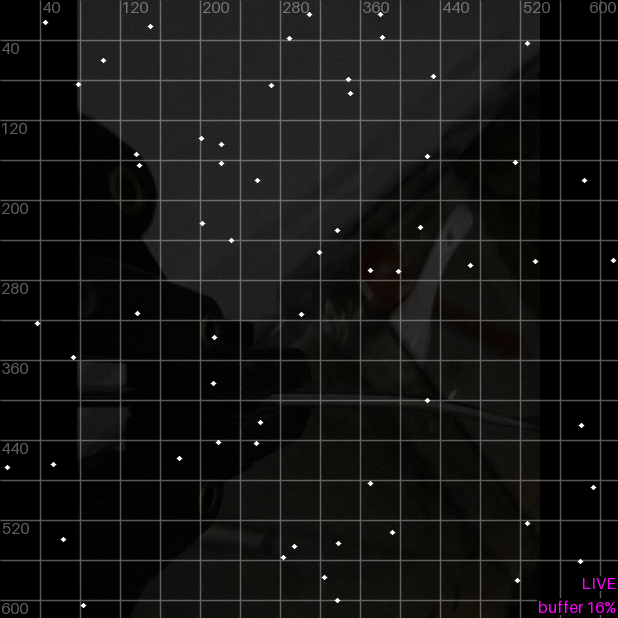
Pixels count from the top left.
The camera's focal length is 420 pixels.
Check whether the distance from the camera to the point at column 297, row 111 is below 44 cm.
Yep
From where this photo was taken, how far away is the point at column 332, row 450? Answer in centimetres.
That's 24.2 cm.
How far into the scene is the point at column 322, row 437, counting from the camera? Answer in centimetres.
About 24.0 cm from the camera.
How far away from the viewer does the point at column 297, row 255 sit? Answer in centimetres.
The depth is 24.7 cm.
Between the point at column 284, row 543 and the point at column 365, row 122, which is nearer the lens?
Going with the point at column 284, row 543.
